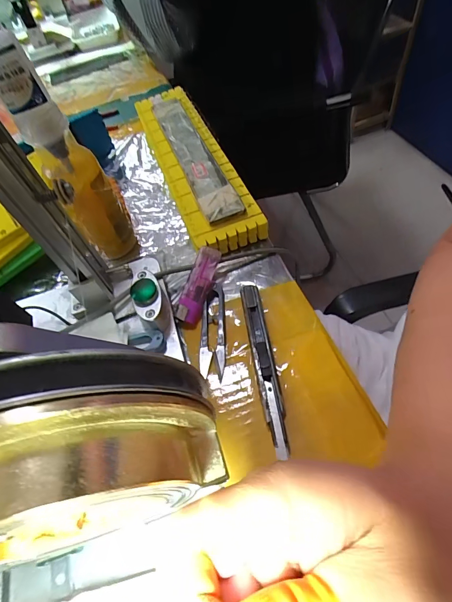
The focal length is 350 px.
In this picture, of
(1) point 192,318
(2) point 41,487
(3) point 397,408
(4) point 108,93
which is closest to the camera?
(2) point 41,487

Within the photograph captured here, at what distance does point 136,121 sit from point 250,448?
0.530 meters

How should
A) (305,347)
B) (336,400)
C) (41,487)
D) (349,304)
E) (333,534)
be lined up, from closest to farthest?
(41,487) → (333,534) → (336,400) → (305,347) → (349,304)

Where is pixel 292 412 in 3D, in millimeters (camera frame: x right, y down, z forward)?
(51, 86, 267)

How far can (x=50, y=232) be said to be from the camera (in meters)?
0.265

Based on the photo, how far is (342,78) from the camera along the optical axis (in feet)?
2.744

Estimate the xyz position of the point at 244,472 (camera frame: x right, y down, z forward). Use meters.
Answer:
(0.013, 0.122, 0.247)

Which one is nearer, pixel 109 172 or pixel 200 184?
pixel 200 184

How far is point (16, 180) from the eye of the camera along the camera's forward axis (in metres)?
0.228

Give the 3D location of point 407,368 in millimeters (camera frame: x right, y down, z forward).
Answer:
(120, 45, 230)

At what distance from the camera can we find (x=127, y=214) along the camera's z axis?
0.440 m

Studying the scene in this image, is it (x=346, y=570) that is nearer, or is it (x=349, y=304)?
(x=346, y=570)

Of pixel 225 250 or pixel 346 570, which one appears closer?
pixel 346 570

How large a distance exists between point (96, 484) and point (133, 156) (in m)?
0.525

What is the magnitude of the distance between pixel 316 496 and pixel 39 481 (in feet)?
0.289

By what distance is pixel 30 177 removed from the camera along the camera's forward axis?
0.246 metres

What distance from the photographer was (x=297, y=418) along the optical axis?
263mm

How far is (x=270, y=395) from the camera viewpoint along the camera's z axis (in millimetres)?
275

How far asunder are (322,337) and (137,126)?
46.3 centimetres

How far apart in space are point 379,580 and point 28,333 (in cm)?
13.1

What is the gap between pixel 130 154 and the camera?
21.01 inches

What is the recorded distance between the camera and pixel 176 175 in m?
0.442
